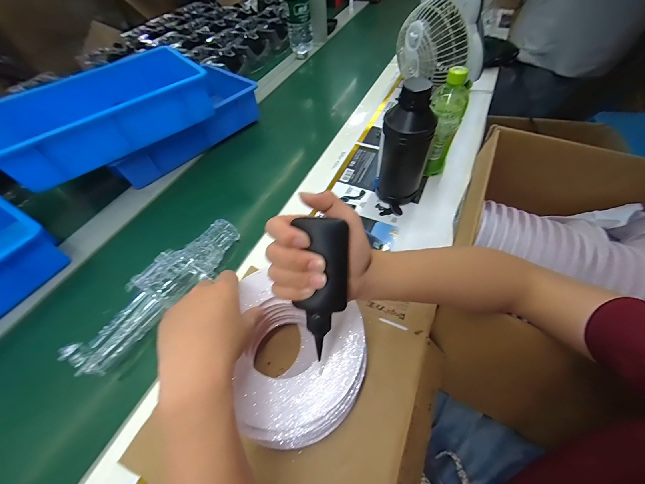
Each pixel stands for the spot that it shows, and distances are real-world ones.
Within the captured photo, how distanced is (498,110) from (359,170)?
0.865 m

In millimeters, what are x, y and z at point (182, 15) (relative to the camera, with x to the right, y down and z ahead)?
(-602, -973, 1167)

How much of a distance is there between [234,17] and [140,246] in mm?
1029

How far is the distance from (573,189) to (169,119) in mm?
923

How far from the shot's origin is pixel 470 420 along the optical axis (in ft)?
1.434

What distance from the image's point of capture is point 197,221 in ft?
2.641

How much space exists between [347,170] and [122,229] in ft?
1.722

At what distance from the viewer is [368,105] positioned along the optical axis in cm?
83.3

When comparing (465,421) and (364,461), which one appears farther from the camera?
(465,421)

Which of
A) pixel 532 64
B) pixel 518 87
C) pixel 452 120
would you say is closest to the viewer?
pixel 452 120

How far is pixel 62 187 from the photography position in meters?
0.731

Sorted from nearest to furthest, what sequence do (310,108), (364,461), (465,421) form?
1. (364,461)
2. (465,421)
3. (310,108)

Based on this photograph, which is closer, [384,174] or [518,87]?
[384,174]

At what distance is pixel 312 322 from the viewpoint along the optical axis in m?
0.267

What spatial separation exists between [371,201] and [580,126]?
2.623 ft

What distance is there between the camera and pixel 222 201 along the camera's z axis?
2.838 feet

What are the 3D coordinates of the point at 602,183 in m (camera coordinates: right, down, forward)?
(0.598, -0.126, 0.580)

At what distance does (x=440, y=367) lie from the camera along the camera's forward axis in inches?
16.39

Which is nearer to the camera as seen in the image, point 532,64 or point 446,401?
point 446,401

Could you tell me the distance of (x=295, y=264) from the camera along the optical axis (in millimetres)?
243

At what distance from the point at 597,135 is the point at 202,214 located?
1.234 meters

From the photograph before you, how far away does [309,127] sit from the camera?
1251 millimetres

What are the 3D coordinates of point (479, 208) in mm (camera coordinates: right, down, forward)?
(273, -59, 472)
